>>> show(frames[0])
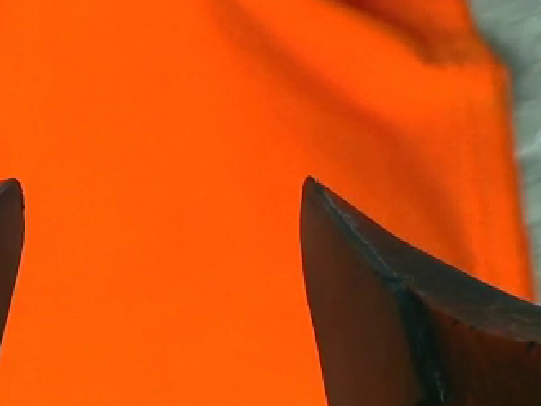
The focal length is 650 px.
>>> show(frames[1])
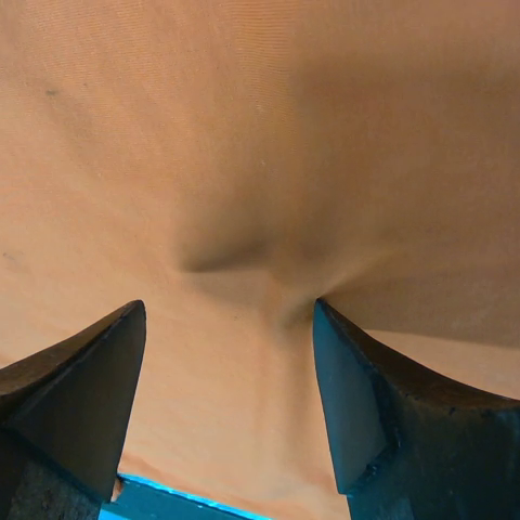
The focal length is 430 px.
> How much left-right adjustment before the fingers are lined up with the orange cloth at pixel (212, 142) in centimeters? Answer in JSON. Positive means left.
{"left_cm": 0.3}
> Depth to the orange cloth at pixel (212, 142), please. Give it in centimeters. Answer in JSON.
{"result_cm": 12.0}
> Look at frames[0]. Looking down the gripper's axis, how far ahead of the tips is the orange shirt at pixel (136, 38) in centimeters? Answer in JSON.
{"result_cm": 15.3}
